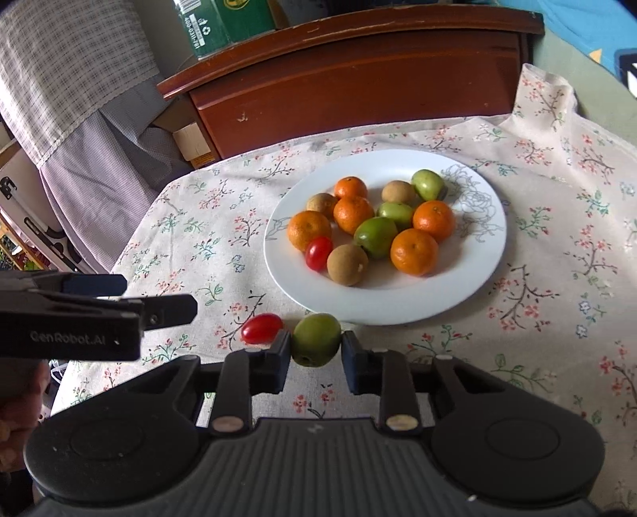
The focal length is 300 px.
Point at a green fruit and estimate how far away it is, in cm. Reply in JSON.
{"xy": [316, 339], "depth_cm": 13.2}
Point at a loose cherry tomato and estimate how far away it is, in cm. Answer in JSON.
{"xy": [261, 329], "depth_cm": 19.7}
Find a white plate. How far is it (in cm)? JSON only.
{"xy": [483, 254], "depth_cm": 18.5}
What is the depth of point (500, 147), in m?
0.268
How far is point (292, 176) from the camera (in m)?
0.340
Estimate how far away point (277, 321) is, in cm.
20.0
